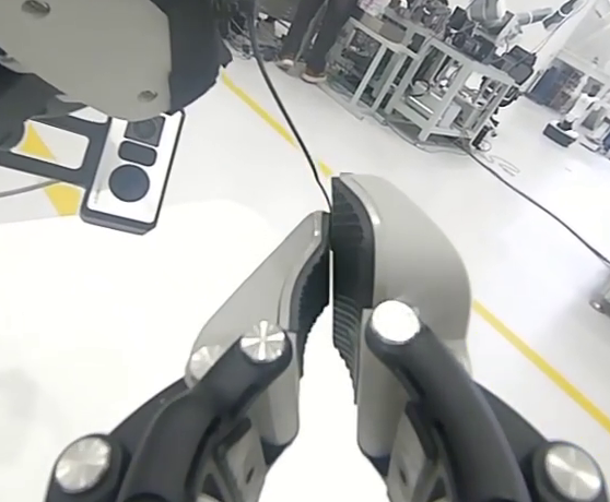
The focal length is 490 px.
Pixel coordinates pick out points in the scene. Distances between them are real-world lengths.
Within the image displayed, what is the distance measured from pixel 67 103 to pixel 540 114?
6.980m

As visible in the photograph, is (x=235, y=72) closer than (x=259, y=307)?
No

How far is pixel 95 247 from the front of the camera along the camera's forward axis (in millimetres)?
538

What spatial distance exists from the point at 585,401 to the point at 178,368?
2.184m

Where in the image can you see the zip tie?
[288, 115]

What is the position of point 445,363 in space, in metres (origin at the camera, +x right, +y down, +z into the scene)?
(0.023, 0.018, 0.081)

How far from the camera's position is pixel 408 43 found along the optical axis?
3732mm

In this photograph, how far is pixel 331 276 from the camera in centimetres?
11.6

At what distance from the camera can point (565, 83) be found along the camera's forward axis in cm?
588.0

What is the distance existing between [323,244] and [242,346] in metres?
0.035

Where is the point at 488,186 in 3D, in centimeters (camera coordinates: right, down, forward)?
(153.1, -55.6, 394.5)

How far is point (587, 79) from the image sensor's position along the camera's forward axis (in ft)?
18.596

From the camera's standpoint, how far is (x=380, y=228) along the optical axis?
102 millimetres

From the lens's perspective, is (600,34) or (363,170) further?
(600,34)

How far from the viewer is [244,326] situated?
0.298 ft

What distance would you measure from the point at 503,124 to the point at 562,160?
2.692 feet

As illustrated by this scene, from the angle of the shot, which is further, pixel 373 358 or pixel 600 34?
pixel 600 34

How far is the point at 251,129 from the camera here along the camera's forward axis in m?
2.679
